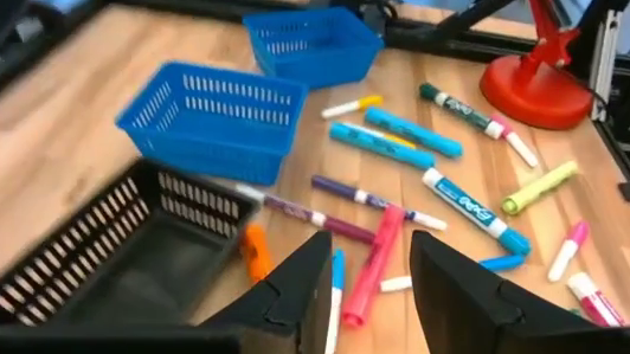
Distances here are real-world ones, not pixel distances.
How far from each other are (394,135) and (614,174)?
26.6cm

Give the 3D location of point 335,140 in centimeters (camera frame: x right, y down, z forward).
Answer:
(2.4, -4.2, 43.6)

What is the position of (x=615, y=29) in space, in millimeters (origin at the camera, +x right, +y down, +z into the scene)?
(418, -207, 508)

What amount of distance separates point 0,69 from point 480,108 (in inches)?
22.85

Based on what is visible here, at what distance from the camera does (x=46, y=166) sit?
0.377 meters

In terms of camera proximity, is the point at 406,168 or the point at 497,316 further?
the point at 406,168

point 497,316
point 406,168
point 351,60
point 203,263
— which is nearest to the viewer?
point 497,316

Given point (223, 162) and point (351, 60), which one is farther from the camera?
point (351, 60)

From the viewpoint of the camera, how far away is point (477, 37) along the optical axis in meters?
0.612

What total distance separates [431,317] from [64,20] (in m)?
0.618

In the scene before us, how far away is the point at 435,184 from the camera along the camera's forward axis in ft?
1.256

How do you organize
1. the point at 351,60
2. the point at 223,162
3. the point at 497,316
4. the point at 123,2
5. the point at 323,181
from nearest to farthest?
the point at 497,316 < the point at 223,162 < the point at 323,181 < the point at 351,60 < the point at 123,2

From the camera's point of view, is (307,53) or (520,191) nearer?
(520,191)

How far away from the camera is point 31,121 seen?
0.418 m

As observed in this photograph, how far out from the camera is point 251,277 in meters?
0.308

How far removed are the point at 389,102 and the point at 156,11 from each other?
0.395 m

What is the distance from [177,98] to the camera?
0.429 m

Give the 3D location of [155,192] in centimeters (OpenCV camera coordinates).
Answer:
(-13.3, 1.3, 33.1)

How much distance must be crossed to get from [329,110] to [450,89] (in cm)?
19.2

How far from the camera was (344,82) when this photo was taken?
1.670 ft

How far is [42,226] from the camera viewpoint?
331 millimetres

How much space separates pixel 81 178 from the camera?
37.1 centimetres

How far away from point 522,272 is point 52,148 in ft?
1.521
